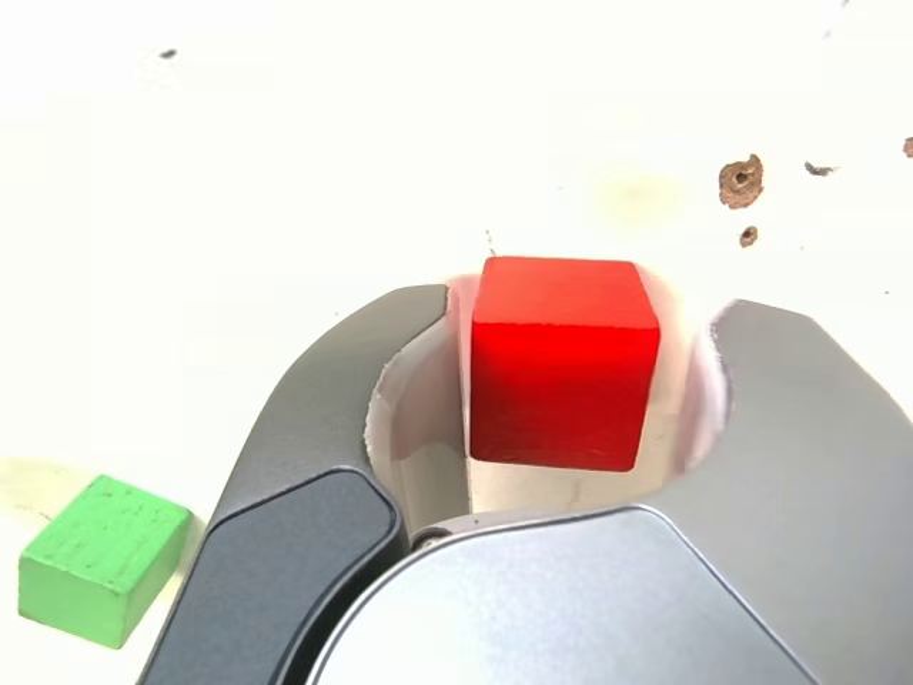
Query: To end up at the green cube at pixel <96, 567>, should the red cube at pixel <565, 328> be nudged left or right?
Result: Left
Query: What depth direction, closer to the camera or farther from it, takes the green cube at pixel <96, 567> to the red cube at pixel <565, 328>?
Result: Closer
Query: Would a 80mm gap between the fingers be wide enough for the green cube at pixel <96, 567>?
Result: Yes
